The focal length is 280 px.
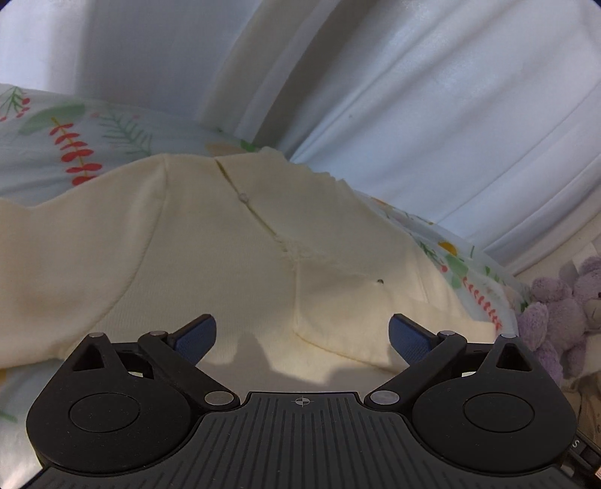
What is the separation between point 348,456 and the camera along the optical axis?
0.043 m

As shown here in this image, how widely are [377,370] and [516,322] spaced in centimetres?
42.5

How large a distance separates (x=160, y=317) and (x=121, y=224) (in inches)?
3.13

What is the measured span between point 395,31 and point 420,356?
1.095ft

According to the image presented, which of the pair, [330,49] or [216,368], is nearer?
[216,368]

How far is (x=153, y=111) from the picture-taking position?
0.274 m

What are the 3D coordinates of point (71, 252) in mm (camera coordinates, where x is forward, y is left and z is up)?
(149, 162, -3)

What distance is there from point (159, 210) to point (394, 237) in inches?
11.48

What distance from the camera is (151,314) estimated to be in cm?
16.3

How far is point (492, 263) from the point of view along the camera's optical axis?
568 mm

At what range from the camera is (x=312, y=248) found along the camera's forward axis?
0.279m

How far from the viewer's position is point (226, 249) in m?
0.225

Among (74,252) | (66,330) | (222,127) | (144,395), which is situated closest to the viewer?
(144,395)

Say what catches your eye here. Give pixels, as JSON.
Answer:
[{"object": "floral bed sheet", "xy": [45, 143]}, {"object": "purple plush bear", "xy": [556, 312]}]

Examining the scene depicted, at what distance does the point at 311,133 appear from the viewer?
36.1cm

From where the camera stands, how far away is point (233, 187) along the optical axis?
263mm

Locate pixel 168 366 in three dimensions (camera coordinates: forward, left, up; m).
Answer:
(0.071, 0.039, -0.035)

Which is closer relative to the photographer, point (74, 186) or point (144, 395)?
point (144, 395)
